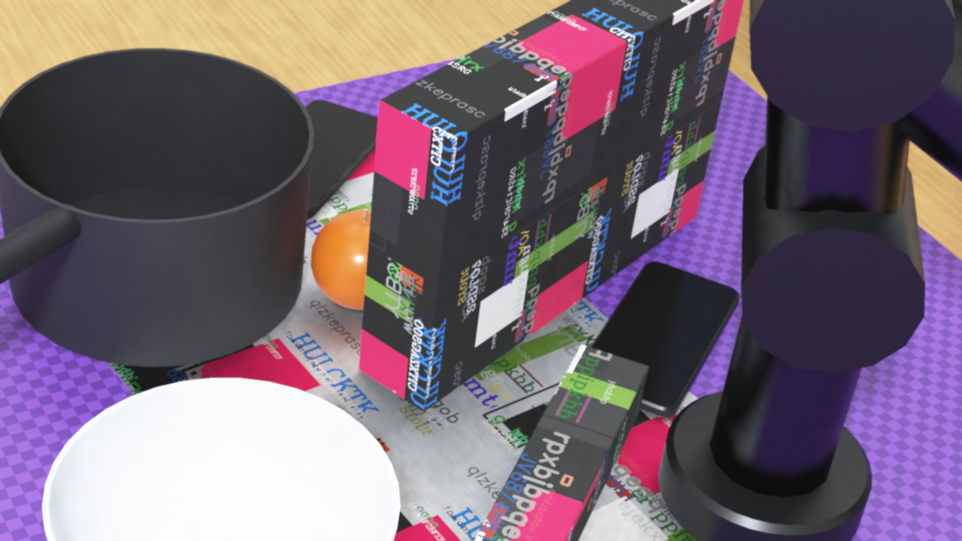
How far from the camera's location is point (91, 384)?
1.056 metres

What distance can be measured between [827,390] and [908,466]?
16.5 cm

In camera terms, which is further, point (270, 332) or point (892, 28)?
point (270, 332)

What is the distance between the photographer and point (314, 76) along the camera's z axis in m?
2.816

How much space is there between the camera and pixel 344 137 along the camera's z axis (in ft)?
4.217

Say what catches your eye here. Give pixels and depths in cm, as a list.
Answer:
- box [533,179]: 103.6 cm

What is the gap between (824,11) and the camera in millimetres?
783

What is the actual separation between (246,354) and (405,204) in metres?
0.173

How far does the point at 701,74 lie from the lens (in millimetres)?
1154

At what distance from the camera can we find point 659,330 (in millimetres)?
1141

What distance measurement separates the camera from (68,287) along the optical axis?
1043 mm

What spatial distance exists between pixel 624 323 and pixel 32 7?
2.014 meters

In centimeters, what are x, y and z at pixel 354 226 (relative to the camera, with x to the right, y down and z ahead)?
(-8.2, -2.9, 110.8)

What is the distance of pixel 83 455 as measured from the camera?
2.998 ft

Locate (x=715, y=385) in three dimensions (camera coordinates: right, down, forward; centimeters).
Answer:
(15.3, 7.6, 111.6)

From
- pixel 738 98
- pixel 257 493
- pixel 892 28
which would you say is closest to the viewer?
pixel 892 28

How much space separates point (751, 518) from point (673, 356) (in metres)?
0.174
